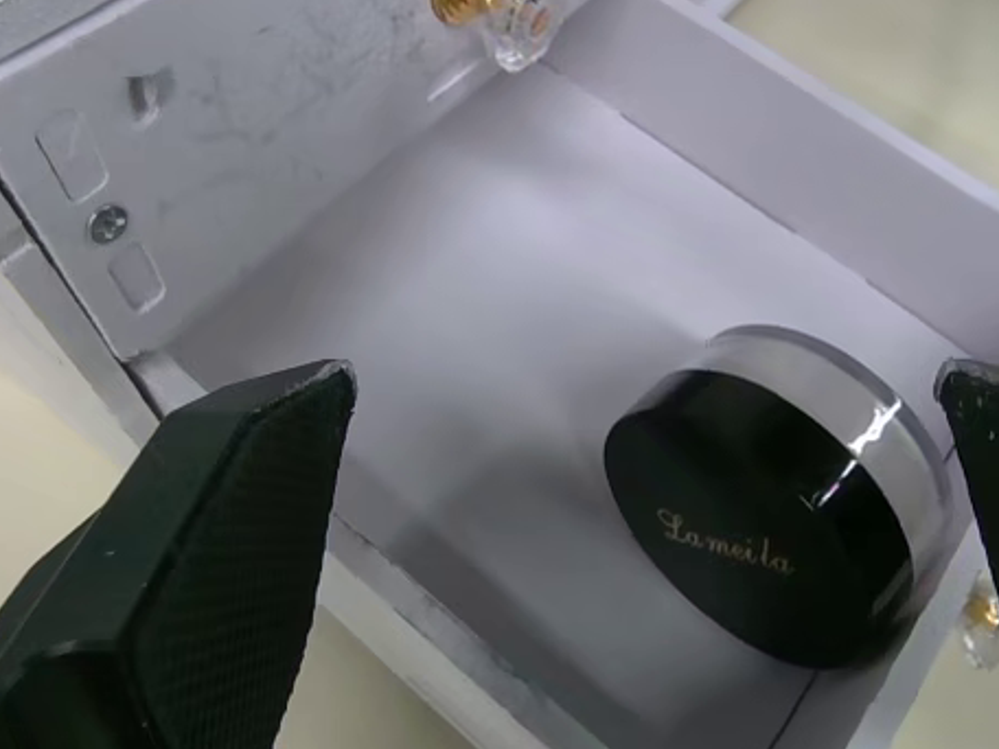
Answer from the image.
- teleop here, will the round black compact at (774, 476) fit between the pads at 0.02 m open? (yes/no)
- no
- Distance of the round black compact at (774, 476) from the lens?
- approximately 0.131 m
